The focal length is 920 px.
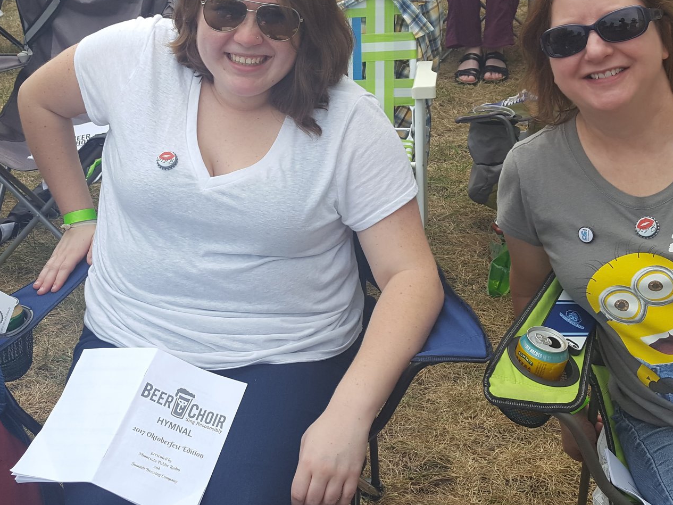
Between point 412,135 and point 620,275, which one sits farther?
point 412,135

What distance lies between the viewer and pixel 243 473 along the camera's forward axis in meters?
1.67

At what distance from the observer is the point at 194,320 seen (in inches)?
72.5

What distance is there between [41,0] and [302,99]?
2479 mm

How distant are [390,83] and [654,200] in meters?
1.81

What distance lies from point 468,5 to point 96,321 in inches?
158

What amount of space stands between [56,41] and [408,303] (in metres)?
2.64

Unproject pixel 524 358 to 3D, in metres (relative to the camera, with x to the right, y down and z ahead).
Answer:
(0.34, 0.19, 1.75)

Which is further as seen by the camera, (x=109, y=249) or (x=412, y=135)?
(x=412, y=135)

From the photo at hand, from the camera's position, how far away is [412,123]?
357cm

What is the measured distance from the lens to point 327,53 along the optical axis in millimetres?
1850

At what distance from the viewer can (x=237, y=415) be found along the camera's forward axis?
1.76 metres

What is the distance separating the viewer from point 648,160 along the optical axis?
179 centimetres

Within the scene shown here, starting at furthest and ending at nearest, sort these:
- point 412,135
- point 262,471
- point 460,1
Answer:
point 460,1
point 412,135
point 262,471

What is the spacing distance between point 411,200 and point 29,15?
2694mm

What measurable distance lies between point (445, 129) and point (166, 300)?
3.19 m

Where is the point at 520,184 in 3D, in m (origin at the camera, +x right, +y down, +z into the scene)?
(0.36, -0.14, 1.89)

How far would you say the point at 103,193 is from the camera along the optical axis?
6.68 ft

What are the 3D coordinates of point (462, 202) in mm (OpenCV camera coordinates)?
(550, -224, 4129)

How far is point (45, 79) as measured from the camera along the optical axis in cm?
210

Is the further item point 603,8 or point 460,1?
point 460,1

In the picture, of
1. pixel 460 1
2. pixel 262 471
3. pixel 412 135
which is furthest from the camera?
pixel 460 1

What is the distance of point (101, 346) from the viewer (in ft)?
6.36
